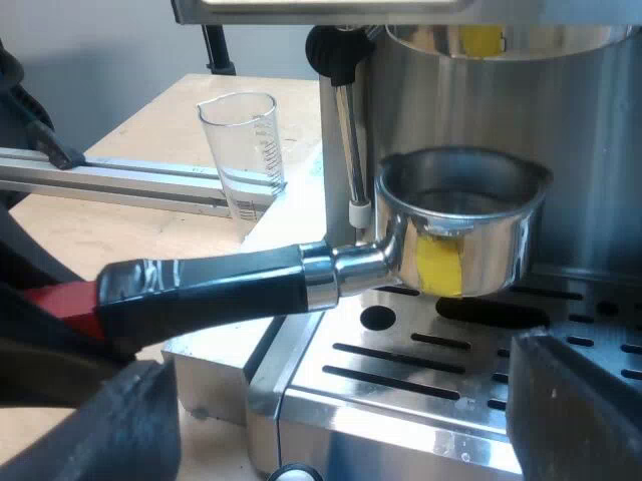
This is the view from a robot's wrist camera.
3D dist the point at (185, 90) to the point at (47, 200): 0.244 meters
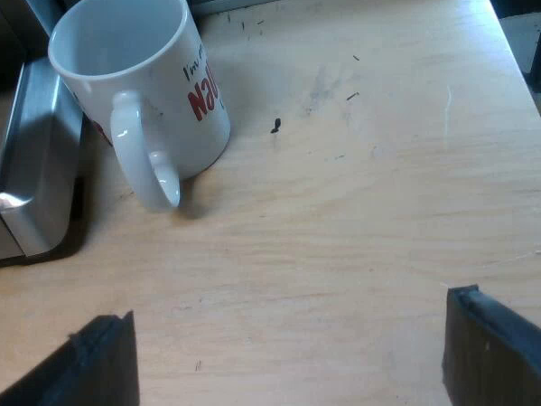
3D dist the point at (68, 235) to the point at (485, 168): 0.260 meters
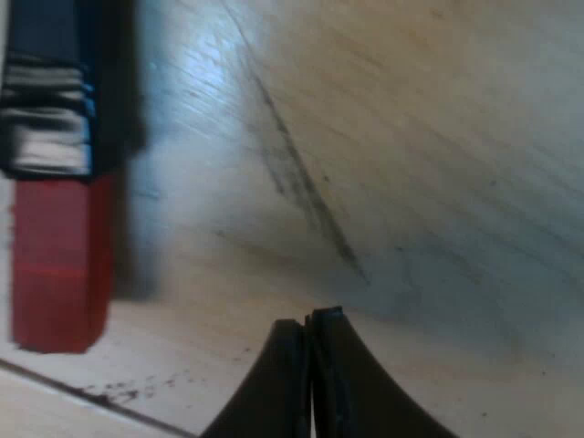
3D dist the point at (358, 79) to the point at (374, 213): 0.038 meters
